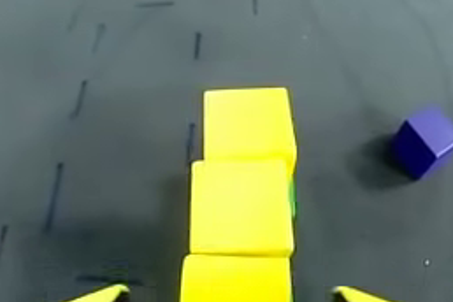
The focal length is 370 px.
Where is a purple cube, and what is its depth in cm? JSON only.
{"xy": [429, 136], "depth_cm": 19.6}
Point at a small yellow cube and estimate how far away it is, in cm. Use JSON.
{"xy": [250, 127], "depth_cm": 12.7}
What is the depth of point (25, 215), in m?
0.206
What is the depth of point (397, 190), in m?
0.212
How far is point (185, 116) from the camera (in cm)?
24.3
